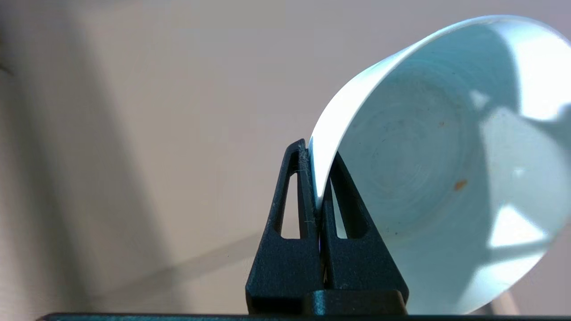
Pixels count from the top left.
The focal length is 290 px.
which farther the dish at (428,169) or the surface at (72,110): the surface at (72,110)
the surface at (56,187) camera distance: 22.2 centimetres
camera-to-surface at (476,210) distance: 19.2 centimetres
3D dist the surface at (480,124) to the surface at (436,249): 8.6 centimetres
